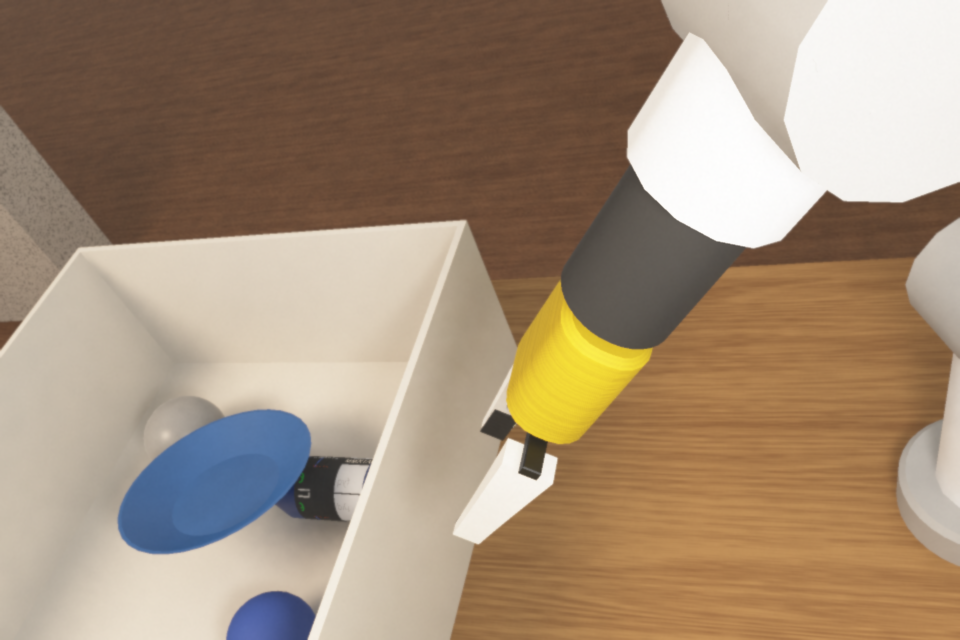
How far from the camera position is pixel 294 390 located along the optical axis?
83.7cm

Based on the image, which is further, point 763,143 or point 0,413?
point 0,413

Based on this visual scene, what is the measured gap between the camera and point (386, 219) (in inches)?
96.80

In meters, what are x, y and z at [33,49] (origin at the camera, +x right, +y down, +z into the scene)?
(-2.289, -1.387, 4.363)

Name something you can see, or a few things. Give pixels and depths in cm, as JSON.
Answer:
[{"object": "plate", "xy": [214, 481], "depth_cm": 70.9}]

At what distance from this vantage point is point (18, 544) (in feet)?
2.416

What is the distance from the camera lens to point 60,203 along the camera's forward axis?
7.921 ft

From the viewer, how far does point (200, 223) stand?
274.1 centimetres

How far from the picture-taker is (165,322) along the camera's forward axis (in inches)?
34.01

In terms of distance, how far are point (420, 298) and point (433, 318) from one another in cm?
14.0

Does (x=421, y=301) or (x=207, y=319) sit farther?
(x=207, y=319)

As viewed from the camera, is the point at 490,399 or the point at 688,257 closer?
the point at 688,257

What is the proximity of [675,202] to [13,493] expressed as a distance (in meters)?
0.689

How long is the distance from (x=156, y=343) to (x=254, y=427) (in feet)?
0.739

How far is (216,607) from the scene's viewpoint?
69.1 centimetres

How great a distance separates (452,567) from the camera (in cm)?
62.5

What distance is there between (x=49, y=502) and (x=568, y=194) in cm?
172.4

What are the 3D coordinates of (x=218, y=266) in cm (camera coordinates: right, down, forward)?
(-23.8, -4.9, 77.3)
